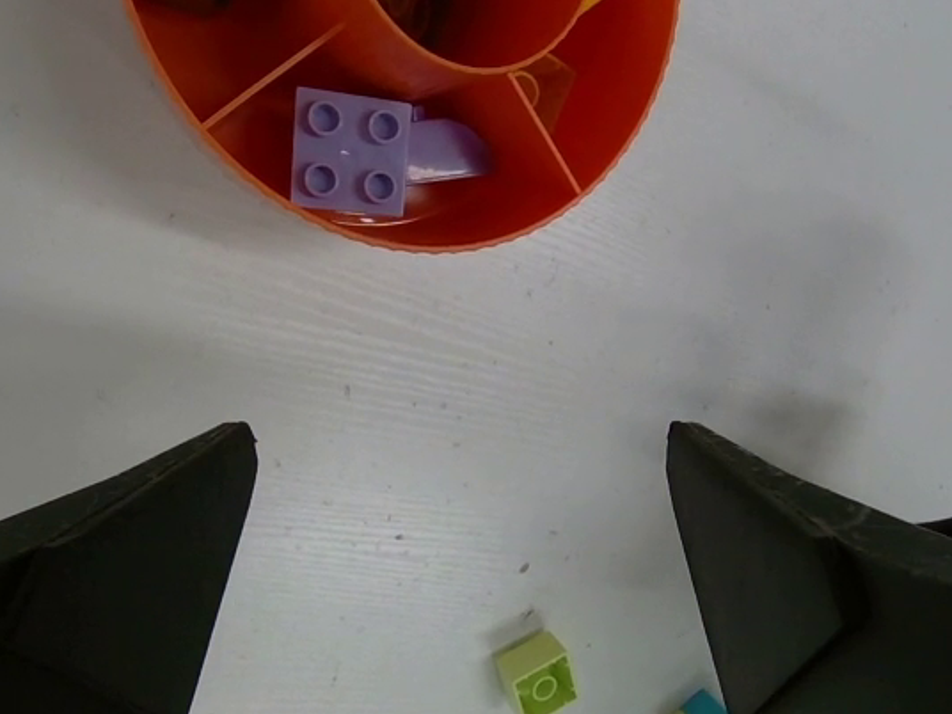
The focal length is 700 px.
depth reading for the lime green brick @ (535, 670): 33.2 cm
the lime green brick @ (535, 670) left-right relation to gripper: right
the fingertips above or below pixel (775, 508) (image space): above
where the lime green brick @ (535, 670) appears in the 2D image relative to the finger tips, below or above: below
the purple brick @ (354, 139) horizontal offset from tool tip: 2.9 cm to the left
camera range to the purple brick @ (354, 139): 18.9 cm
